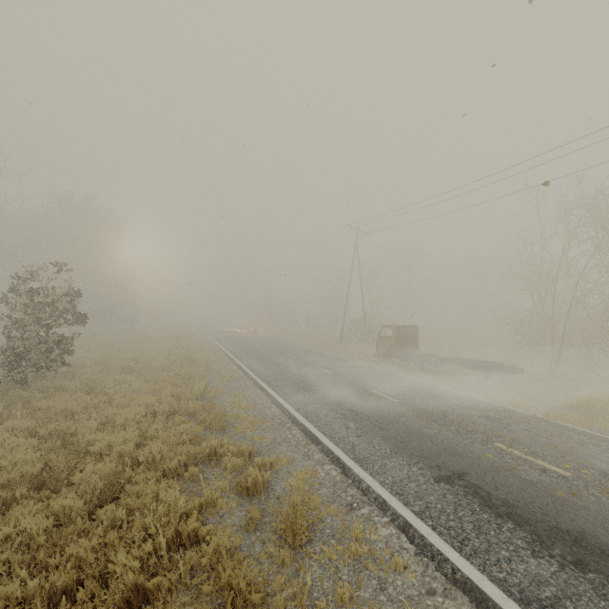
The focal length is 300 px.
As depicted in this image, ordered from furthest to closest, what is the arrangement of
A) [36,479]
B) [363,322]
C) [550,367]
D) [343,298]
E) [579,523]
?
[343,298], [363,322], [550,367], [36,479], [579,523]

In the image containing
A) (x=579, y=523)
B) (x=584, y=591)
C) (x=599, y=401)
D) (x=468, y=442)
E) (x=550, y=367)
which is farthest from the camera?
(x=550, y=367)

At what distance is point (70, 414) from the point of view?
30.5 ft

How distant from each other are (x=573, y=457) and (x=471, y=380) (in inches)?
295

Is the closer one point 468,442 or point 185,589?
point 185,589

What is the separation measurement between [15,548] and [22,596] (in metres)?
0.94

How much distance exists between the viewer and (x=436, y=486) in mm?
5523

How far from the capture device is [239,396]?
1156cm

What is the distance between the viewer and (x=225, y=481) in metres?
5.95

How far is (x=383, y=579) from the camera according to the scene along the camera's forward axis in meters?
3.82

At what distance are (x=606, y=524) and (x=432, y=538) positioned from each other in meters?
2.67

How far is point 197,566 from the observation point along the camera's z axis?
13.0 feet

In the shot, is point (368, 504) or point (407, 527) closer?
point (407, 527)

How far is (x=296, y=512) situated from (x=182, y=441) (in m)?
4.11

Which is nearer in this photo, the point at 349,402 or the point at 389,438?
the point at 389,438

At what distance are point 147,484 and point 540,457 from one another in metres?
8.09

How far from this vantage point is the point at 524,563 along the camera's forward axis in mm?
3869

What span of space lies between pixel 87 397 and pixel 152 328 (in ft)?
113

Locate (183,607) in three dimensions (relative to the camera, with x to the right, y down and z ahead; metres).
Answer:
(-1.37, 3.42, 3.44)

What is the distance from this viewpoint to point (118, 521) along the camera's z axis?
4.73 meters

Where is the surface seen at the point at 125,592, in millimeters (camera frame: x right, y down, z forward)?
(-2012, 3229, 3416)

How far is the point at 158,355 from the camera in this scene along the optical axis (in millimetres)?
19875

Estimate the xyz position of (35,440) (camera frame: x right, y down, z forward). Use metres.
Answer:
(-5.80, 2.93, 6.57)
